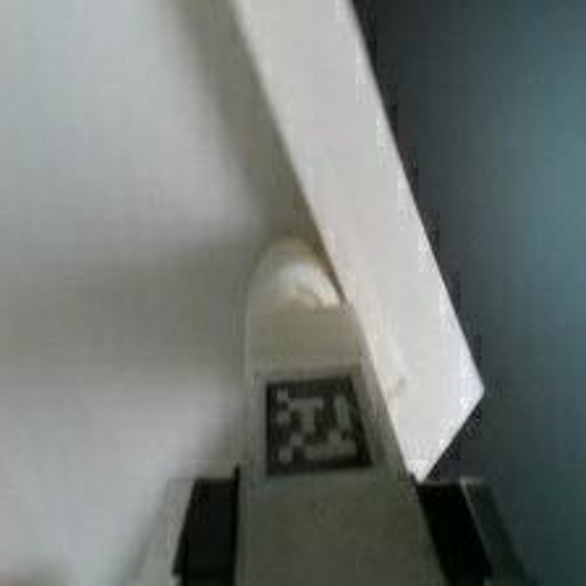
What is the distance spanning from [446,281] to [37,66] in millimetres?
151

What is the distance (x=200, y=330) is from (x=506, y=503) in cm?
13.8

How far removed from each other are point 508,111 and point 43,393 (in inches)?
7.16

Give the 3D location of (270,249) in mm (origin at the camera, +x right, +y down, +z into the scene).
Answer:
(-10, -8, 149)

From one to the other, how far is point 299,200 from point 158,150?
5.0cm

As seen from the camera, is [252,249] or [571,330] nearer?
[252,249]

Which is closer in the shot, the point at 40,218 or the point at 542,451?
the point at 40,218

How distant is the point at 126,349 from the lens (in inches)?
5.92

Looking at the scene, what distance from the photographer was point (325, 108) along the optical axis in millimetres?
121

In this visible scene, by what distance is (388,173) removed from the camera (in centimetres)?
12.6

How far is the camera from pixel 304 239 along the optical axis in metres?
0.15

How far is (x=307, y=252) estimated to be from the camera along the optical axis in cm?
14.4

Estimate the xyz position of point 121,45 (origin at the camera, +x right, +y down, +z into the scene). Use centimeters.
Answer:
(-5.8, -4.5, 13.6)

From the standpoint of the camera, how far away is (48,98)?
136mm

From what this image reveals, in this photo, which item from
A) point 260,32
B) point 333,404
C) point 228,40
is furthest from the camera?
point 228,40

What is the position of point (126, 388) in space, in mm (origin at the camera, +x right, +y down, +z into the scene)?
(-63, 21, 152)

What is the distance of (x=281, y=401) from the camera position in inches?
3.39

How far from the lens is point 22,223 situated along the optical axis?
14.1cm

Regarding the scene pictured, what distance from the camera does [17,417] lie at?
0.490 feet

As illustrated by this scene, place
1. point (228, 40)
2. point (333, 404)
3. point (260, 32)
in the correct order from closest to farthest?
1. point (333, 404)
2. point (260, 32)
3. point (228, 40)

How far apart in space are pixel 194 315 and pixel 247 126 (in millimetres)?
43

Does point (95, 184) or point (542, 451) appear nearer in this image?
point (95, 184)
